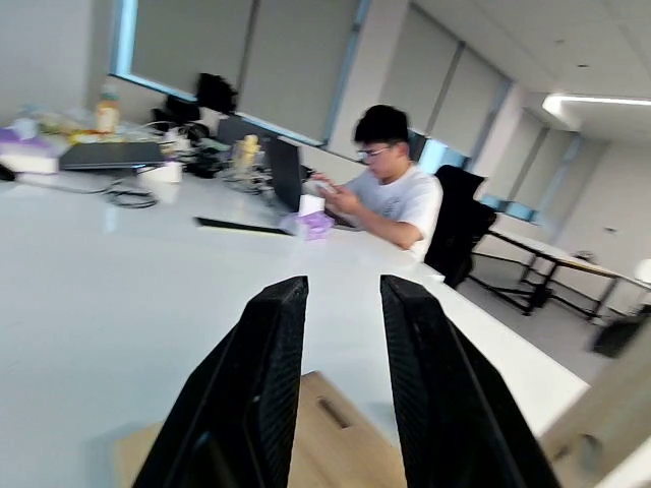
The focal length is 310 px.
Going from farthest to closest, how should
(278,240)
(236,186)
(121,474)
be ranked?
(236,186), (278,240), (121,474)

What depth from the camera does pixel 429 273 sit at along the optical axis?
3.092ft

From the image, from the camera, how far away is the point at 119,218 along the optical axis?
56.5cm

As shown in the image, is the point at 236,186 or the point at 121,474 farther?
the point at 236,186

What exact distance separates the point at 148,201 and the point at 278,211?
397mm

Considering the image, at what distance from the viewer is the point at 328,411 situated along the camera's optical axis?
0.941 ft

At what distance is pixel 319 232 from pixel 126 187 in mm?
474

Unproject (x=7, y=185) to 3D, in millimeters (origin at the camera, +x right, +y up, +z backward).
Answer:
(-579, 137, -535)

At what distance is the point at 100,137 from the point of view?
36.91 inches

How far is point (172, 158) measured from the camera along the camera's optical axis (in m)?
0.871

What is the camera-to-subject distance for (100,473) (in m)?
0.200

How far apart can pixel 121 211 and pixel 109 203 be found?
0.145ft

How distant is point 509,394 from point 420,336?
19 mm

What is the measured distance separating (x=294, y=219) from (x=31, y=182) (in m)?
0.524

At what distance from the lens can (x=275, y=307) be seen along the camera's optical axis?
7.0 centimetres

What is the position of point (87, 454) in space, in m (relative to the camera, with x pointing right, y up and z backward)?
(-0.168, -0.129, -0.207)

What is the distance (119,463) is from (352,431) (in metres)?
0.174

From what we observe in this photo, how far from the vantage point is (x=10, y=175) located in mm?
547

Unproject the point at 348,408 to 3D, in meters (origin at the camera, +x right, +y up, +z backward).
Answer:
(0.012, -0.140, -0.299)

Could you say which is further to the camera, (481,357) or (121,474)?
(121,474)

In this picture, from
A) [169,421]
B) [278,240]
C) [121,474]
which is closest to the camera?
[169,421]

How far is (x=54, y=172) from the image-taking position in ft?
2.104
